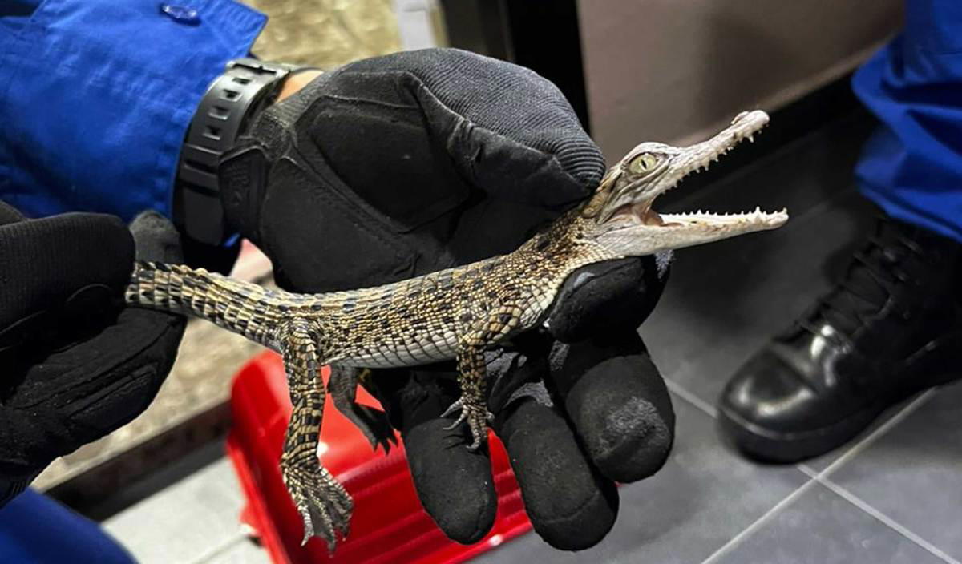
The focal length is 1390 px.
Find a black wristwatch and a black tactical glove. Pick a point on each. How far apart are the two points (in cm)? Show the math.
Black wristwatch: at (217, 139), depth ≈ 50.8 cm
Black tactical glove: at (454, 207), depth ≈ 47.2 cm
Difference across the image ≈ 9.1 cm
Depth difference = 50.8 - 47.2 = 3.6 cm
Distance = sqrt(difference across the image^2 + depth difference^2) = sqrt(9.1^2 + 3.6^2) = 9.8 cm
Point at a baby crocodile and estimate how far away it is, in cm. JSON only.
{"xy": [438, 308], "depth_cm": 46.7}
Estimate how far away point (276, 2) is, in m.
0.713
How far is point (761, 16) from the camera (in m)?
0.751
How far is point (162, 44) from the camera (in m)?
0.518
